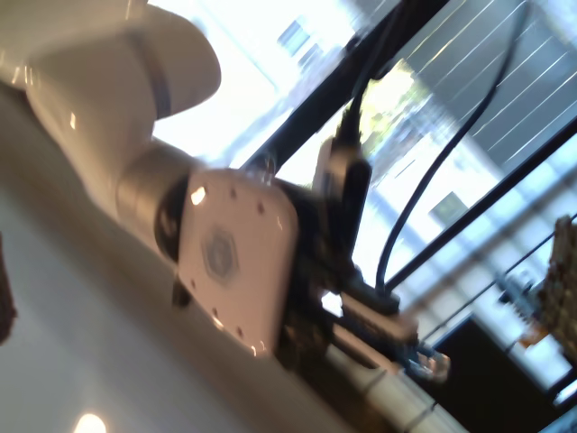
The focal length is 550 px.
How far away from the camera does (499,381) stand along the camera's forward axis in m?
2.306

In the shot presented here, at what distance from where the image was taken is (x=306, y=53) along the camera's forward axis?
2.654m

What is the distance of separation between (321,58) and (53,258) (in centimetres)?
151.1

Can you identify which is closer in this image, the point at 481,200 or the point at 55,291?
the point at 55,291

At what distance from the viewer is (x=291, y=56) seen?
2.672 metres

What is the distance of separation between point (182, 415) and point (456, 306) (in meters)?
1.357

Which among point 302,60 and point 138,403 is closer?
point 138,403

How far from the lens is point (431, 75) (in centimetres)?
268.7

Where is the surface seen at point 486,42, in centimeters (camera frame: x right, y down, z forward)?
(94.2, -83.3, 260.8)

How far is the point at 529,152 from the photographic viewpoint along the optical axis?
258.0cm

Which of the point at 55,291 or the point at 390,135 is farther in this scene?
the point at 390,135

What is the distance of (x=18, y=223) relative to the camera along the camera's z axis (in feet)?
6.182

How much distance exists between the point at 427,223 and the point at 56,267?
1657 millimetres

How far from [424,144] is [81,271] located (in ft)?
5.581

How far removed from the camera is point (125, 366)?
6.359 ft

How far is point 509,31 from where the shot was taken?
2.590m

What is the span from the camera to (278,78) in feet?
8.791

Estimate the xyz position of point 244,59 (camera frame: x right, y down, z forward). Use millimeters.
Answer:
(-201, -777, 2661)

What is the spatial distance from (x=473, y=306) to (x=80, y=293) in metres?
1.684

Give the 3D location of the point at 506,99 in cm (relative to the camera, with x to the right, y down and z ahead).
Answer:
(103.8, -56.7, 261.2)

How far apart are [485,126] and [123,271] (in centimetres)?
179.2
